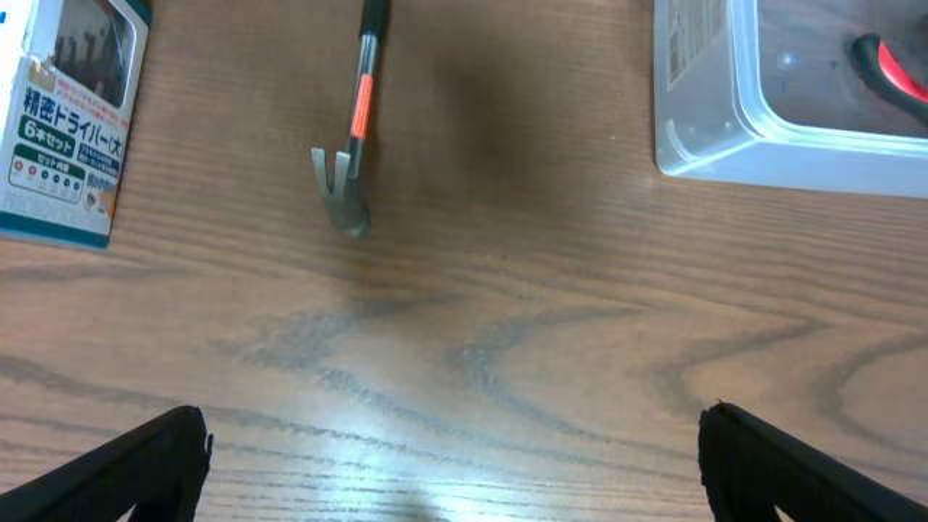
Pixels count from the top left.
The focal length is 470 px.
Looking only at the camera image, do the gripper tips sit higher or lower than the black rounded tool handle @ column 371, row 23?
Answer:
In the camera image, the gripper tips appear lower than the black rounded tool handle @ column 371, row 23.
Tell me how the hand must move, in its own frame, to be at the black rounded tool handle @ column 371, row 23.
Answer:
Move the gripper 5.1 cm to the left, 7.6 cm up and 21.1 cm forward.
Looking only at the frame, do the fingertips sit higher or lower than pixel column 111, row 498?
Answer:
In the frame, the fingertips appear higher than pixel column 111, row 498.
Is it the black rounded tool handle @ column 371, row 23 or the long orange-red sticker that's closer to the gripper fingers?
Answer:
The long orange-red sticker — that one's closer.
